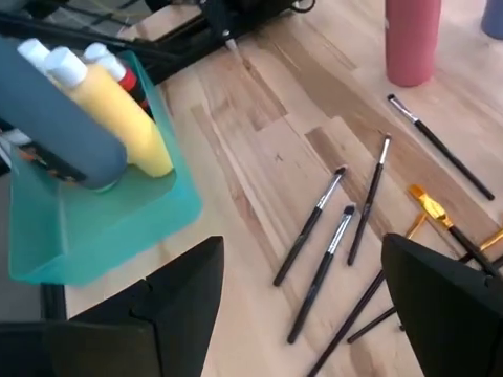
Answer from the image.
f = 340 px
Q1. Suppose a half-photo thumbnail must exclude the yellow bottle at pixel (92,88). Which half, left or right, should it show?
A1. Right

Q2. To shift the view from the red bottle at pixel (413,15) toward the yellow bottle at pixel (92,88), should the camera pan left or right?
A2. Left

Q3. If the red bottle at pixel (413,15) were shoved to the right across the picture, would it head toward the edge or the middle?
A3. The edge

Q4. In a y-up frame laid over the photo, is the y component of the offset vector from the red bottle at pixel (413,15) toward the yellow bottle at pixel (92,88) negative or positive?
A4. Negative

